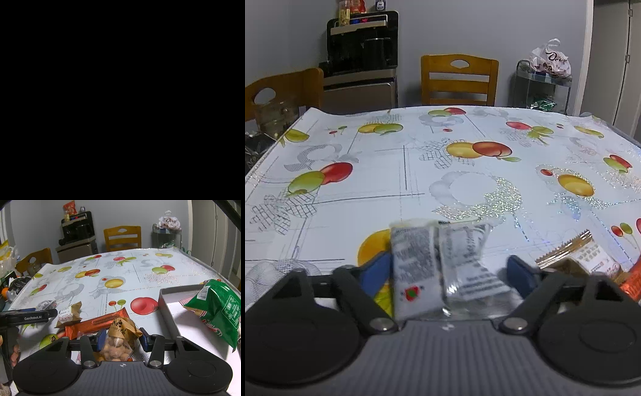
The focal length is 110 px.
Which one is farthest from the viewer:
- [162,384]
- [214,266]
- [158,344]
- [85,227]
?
[214,266]

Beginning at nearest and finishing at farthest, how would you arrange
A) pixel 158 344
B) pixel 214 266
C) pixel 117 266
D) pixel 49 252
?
pixel 158 344, pixel 117 266, pixel 49 252, pixel 214 266

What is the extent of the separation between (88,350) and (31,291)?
0.51m

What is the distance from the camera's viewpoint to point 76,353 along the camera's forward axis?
16.2 centimetres

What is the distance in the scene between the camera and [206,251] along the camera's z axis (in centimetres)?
172.5

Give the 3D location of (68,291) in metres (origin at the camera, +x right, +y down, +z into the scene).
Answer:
(-0.172, -0.038, 0.324)

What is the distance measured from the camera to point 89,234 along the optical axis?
1.12m

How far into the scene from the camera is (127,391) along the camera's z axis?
0.04 meters

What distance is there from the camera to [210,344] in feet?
0.44

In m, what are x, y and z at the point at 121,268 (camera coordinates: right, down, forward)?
(-0.003, -0.127, 0.398)

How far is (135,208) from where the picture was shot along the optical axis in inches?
39.38

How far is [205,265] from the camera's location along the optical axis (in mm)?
315

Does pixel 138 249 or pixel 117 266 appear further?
pixel 138 249

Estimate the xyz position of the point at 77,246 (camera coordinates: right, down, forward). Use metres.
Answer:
(-0.473, -0.588, 0.996)

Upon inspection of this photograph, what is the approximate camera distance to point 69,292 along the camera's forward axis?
1.039 ft

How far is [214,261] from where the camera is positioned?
1.60 meters

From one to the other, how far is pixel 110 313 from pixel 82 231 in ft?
4.13

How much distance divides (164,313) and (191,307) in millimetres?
50

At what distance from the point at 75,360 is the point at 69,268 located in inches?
18.59

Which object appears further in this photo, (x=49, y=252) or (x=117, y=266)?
(x=49, y=252)

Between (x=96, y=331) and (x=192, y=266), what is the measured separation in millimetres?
405

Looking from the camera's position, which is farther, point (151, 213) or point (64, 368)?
point (151, 213)

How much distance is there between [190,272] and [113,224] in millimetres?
1230
